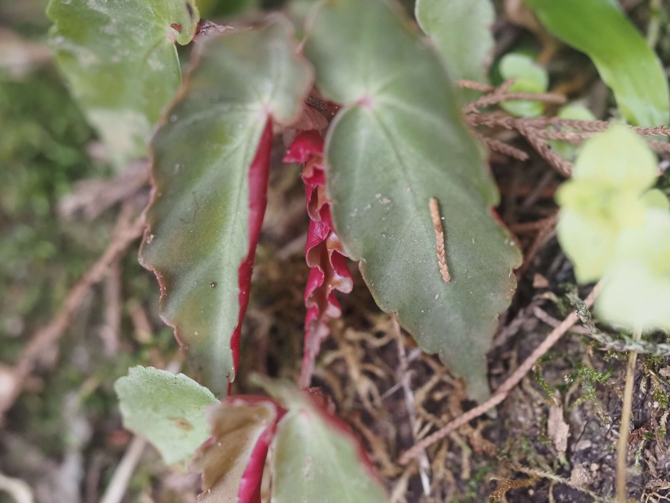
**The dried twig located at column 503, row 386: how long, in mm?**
It comes to about 47 mm.

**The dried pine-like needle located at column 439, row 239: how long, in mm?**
It comes to about 13 mm.

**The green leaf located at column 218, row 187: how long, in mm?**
It comes to about 55 mm.

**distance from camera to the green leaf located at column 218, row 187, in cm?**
Maybe 11.6 cm.

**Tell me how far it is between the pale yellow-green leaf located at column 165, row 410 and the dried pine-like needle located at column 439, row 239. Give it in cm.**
My estimate is 5.7 cm.

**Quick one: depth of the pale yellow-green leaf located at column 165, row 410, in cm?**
That's 12.9 cm.

